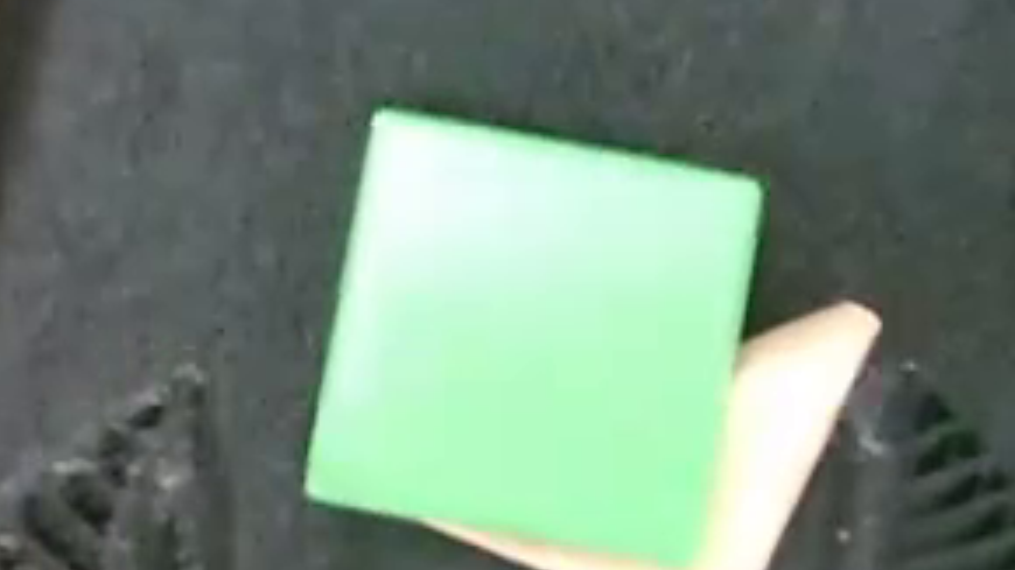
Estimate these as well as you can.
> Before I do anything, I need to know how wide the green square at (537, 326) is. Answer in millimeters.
34 millimeters.
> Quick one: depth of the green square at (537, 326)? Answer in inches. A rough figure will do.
5 inches.
